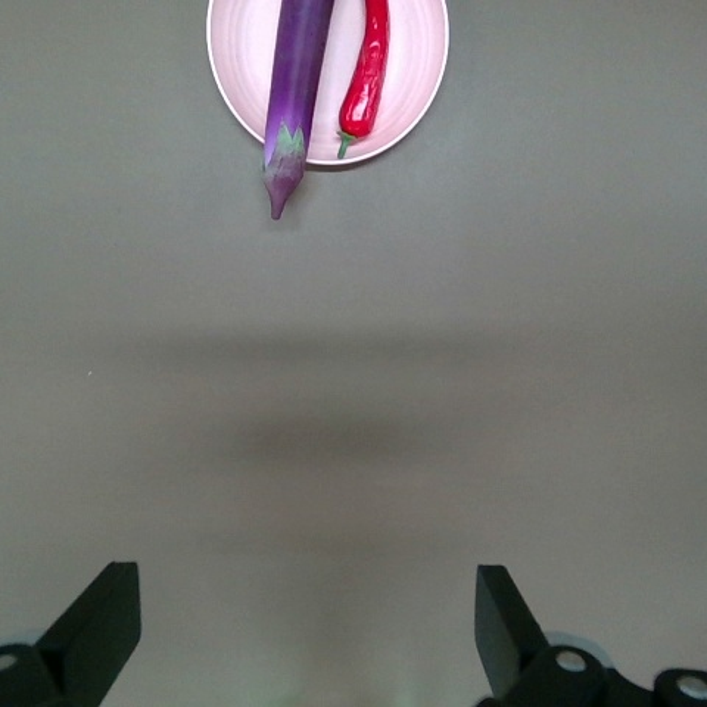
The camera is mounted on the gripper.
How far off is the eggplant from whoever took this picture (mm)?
about 446 millimeters
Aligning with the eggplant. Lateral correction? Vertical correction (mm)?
44 millimeters to the left, 206 millimeters up
